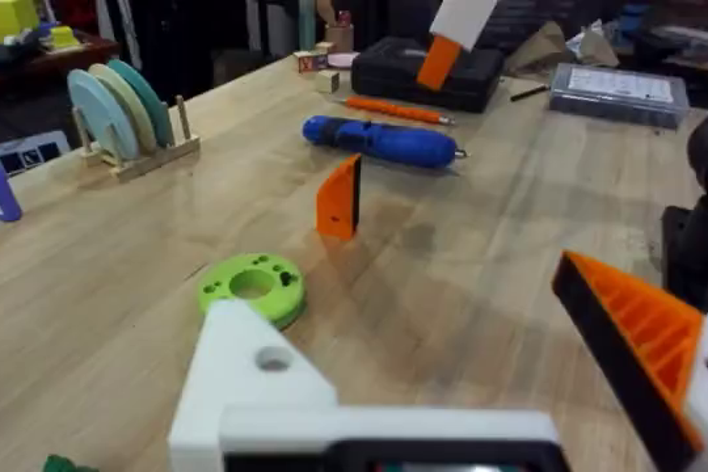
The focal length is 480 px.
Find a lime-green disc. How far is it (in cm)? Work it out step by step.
Pixel: (258, 279)
Endpoints: (202, 277), (303, 297)
Span in pixels = √((303 - 202)² + (297 - 277)²) = 103 px
Real span ≈ 8.9 cm
Depth = focal length × real span / span in pixels = 480 × 8.9 / 103 = 41.5 cm
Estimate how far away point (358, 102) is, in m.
0.778
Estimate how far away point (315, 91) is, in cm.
84.9
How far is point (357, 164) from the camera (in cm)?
46.1
